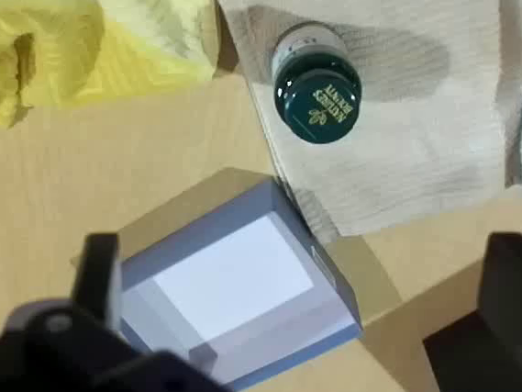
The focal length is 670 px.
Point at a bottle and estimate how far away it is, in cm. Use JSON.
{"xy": [316, 77], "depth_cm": 35.6}
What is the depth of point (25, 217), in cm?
54.6
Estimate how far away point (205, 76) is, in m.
0.449
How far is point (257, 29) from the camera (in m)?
0.448
